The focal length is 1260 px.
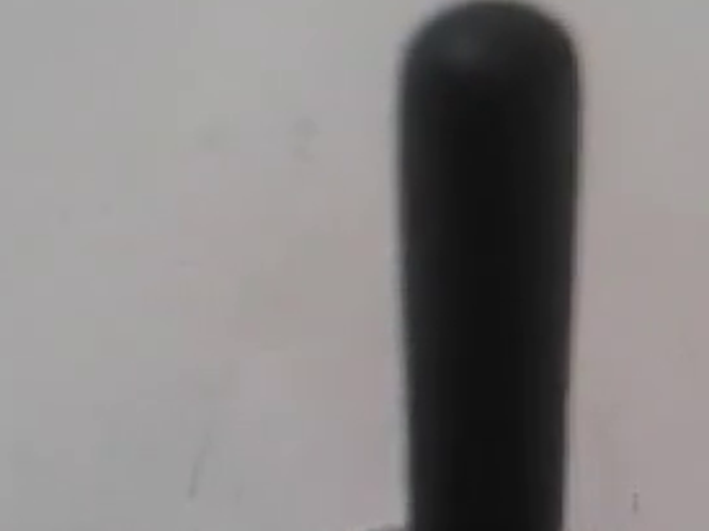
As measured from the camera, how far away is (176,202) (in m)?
0.306

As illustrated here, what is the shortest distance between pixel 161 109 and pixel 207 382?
0.224ft

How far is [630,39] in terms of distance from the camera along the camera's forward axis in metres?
0.443

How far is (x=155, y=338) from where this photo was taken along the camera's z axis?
0.291 metres

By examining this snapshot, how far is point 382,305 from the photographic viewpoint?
33.6 cm

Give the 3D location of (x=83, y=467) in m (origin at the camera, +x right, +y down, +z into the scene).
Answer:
(-0.056, 0.042, 0.271)

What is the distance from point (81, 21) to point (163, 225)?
0.052 meters

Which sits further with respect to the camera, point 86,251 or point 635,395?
point 635,395

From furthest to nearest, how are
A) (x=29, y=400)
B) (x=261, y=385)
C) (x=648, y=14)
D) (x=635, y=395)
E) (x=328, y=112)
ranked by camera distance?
(x=648, y=14) > (x=635, y=395) > (x=328, y=112) > (x=261, y=385) > (x=29, y=400)

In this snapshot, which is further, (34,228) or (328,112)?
(328,112)

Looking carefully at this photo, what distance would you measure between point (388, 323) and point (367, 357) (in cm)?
1.3

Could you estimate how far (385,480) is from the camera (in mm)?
316

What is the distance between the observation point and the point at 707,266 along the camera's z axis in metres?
0.427

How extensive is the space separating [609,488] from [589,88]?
5.37 inches

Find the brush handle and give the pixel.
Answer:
(485, 385)

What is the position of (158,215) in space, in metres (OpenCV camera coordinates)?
(-0.045, -0.012, 0.302)

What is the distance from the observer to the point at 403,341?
33.6cm

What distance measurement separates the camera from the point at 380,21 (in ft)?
1.217
